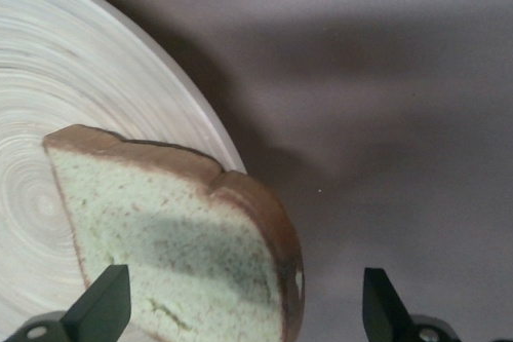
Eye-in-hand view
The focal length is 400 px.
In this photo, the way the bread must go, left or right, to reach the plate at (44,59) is left.
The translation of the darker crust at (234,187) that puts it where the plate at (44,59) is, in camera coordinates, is 10.3 centimeters left, 6.0 centimeters up and 4.4 centimeters forward.
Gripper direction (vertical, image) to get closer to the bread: up.
